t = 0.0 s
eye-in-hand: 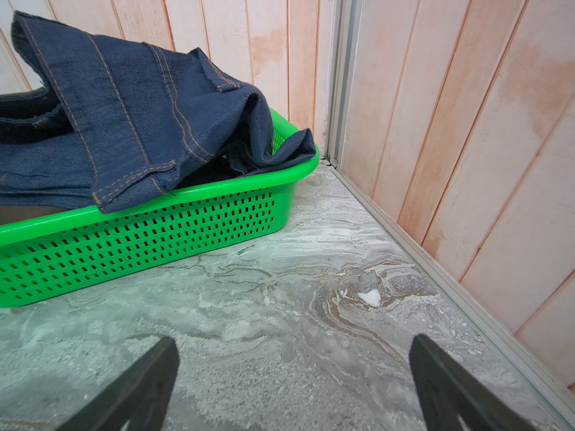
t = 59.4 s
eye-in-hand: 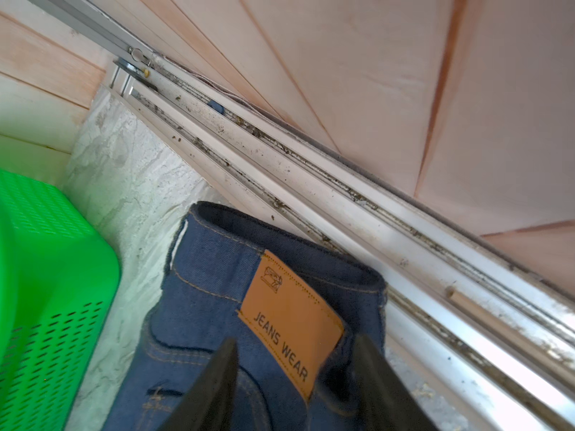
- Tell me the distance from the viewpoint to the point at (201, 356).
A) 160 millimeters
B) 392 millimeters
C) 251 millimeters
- A
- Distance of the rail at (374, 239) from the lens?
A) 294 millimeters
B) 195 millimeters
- B
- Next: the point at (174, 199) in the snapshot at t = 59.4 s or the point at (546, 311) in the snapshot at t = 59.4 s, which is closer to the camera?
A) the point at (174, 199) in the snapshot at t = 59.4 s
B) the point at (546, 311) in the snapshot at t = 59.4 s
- B
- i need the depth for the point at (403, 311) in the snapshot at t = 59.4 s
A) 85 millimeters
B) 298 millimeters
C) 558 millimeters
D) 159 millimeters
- D
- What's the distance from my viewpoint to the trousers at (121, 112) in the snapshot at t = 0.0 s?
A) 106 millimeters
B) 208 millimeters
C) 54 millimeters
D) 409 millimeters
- B
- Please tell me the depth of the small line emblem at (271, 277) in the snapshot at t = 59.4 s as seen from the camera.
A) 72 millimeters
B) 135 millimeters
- B
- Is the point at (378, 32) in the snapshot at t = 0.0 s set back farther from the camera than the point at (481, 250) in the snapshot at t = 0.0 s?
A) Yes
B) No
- A
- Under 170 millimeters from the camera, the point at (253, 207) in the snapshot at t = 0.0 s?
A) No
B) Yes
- A
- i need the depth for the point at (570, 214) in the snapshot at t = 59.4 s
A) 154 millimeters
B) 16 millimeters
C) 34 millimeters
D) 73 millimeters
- D
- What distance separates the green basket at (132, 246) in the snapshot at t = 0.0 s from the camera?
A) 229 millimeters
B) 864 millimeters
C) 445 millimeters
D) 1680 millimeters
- A
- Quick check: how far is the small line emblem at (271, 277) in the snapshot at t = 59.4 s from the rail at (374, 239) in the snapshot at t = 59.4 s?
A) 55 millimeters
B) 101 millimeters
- B
